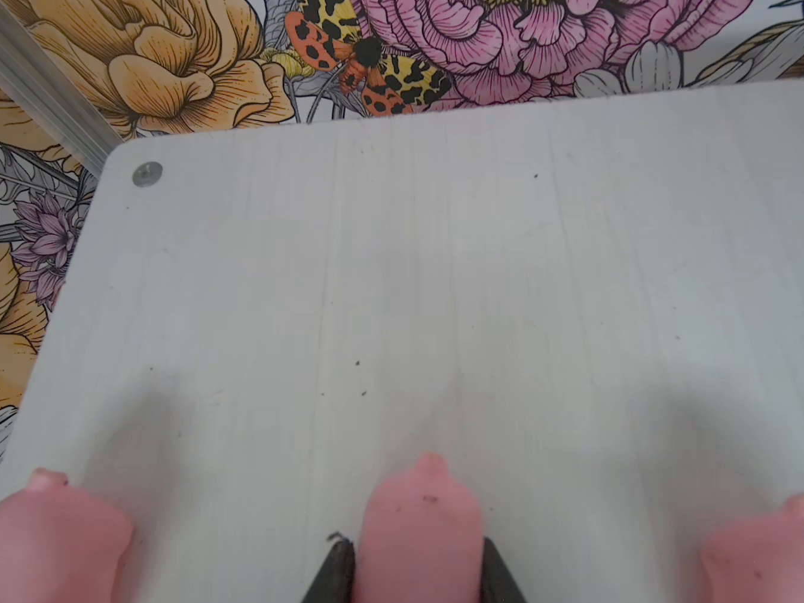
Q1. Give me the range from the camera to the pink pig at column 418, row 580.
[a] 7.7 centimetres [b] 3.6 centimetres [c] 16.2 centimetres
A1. [a] 7.7 centimetres

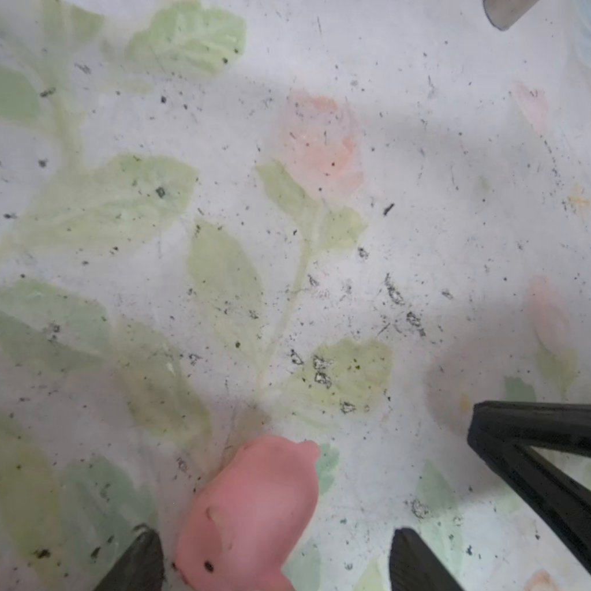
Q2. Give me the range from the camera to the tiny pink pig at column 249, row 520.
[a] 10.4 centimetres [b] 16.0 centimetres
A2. [a] 10.4 centimetres

